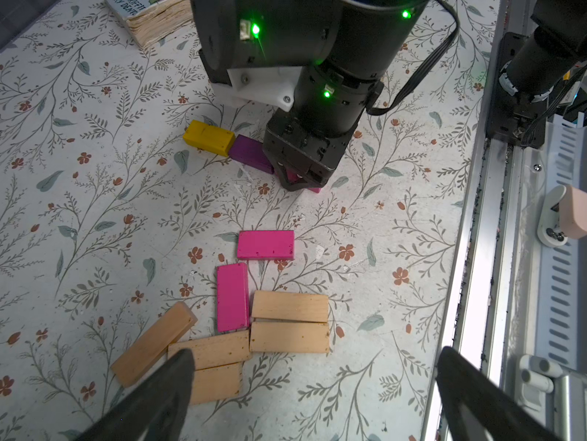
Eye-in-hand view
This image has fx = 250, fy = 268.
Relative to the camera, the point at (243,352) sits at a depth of 235 mm.
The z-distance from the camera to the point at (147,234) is 296 mm.
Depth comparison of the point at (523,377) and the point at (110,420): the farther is the point at (523,377).
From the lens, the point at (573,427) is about 181 mm away.
